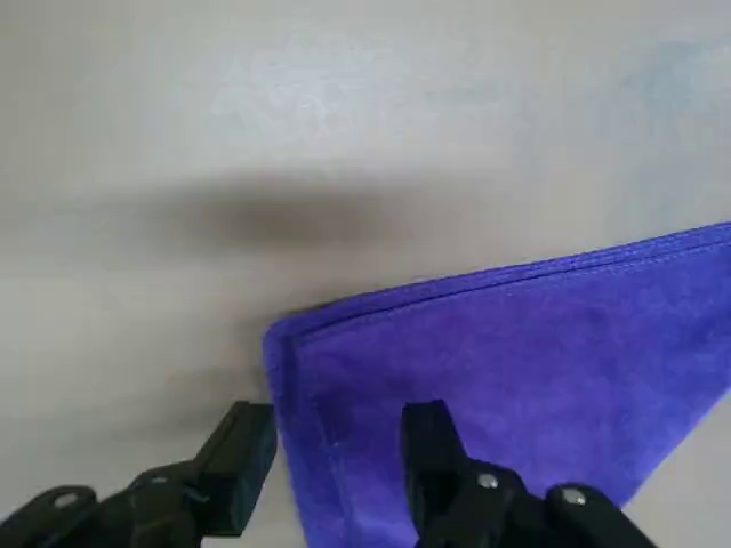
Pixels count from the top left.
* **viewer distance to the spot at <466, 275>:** 19.2 centimetres
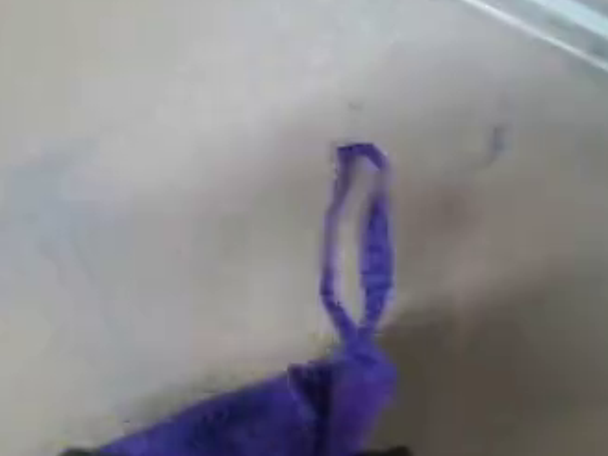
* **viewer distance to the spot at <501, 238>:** 19.0 centimetres
